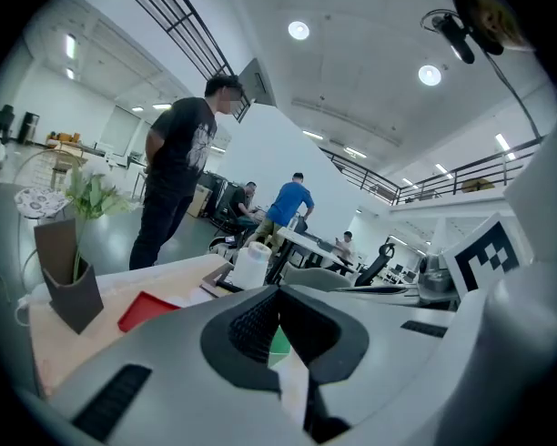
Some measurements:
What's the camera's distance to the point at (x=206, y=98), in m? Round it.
0.60

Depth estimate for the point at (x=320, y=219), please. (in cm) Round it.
302

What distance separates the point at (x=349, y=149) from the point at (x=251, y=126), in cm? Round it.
419

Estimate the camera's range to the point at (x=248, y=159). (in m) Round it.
3.21

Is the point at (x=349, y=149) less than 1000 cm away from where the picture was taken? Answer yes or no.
Yes

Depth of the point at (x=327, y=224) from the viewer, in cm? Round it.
301

